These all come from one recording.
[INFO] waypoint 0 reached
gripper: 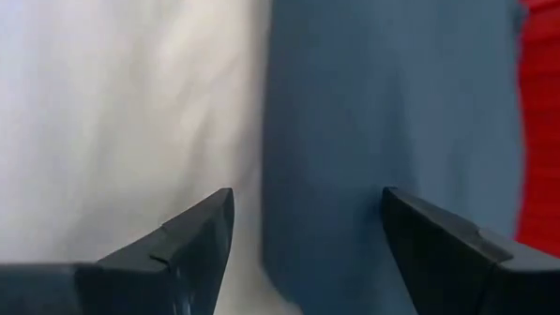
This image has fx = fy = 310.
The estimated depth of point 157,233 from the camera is 7.1 cm.
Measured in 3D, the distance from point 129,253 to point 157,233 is 1.0 cm.
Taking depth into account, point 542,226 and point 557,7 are 18.4 cm apart.
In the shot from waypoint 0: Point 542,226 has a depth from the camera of 27.4 cm.
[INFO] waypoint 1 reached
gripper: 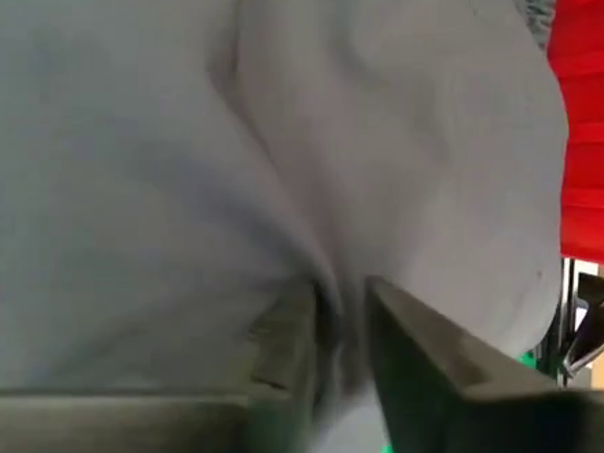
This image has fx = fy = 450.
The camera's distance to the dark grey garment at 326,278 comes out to 10.4 cm.
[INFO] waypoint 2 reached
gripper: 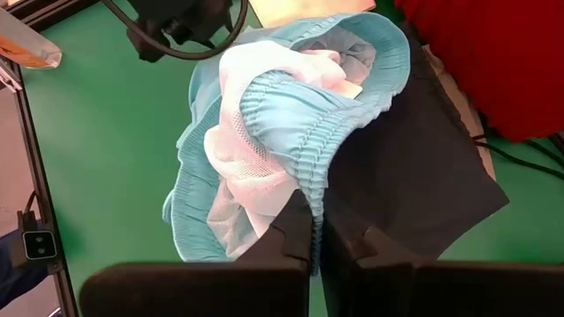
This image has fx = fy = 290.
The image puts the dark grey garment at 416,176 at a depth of 34.6 cm.
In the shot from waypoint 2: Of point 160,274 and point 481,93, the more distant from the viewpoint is point 481,93.
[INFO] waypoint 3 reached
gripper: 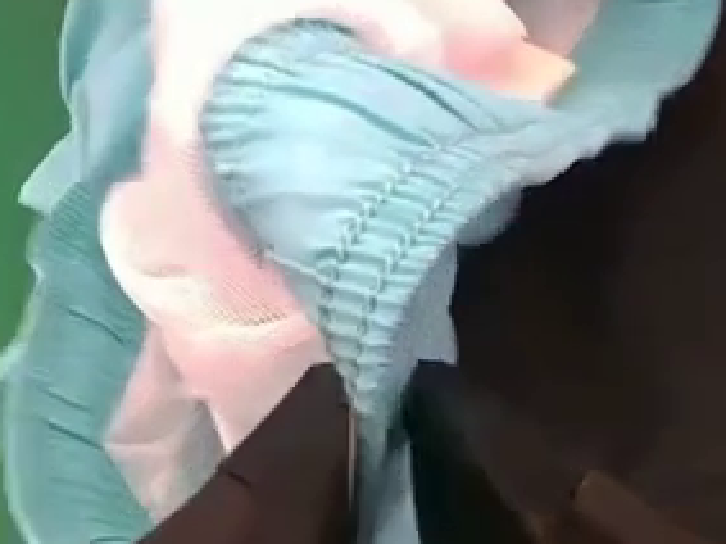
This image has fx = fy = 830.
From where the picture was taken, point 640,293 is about 36.2 cm away.
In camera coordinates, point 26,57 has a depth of 48.8 cm.
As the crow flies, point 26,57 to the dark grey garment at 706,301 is 39.4 cm.
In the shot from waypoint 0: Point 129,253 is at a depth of 6.2 cm.
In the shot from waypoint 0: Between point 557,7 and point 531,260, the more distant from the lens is point 557,7.
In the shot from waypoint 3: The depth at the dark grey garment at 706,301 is 35.5 cm.
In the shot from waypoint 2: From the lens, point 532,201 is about 37.9 cm away.
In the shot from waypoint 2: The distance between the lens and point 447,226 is 33.1 cm.
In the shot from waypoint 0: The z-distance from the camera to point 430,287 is 8.0 cm.
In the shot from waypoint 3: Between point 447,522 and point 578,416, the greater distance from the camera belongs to point 578,416.
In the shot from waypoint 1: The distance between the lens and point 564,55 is 22.5 cm.
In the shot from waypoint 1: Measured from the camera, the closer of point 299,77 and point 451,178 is point 299,77.
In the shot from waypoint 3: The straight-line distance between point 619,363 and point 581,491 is 30.1 cm.
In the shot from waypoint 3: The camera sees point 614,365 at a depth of 35.9 cm.
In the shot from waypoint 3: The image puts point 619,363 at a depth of 35.9 cm.
